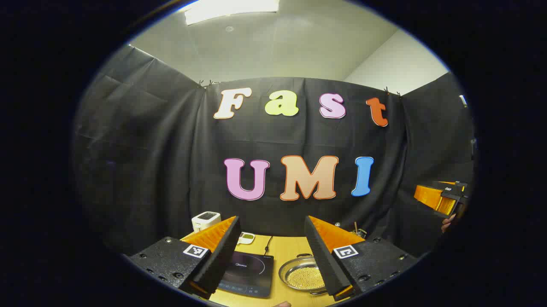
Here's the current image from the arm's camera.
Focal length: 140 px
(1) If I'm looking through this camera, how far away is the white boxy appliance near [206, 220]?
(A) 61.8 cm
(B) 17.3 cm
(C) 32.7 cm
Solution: A
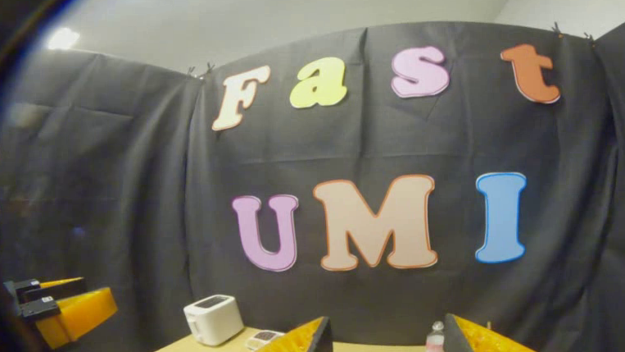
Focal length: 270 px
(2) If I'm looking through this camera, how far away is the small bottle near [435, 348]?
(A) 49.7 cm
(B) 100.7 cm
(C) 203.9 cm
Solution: A
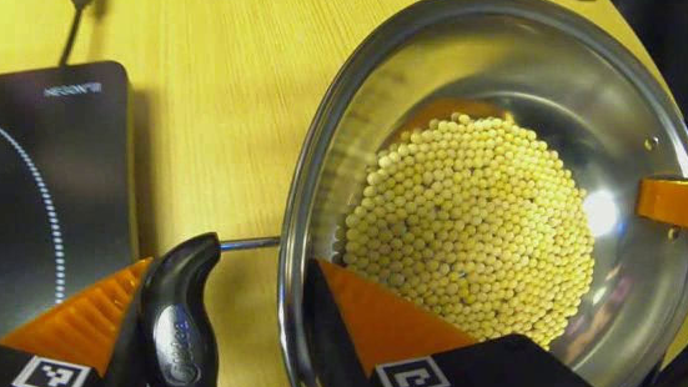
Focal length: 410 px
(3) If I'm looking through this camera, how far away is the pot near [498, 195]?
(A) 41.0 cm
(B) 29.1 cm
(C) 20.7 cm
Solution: C
